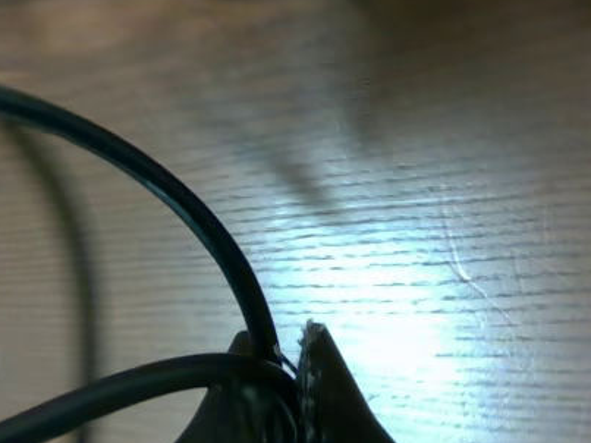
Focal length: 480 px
The point at (484,131) lies at roughly 126 millimeters from the camera.
The camera depth at the point at (107,365) is 195 millimeters.
The range from the camera to the point at (15,71) is 151 millimeters.
The point at (195,317) is at a depth of 173 millimeters.
A straight line from the point at (107,365) to the point at (524,194) would be 168 millimeters long.
The distance from the camera to the point at (404,392) is 164 millimeters.
In this image, the depth of the point at (524,194) is roughly 130 millimeters.
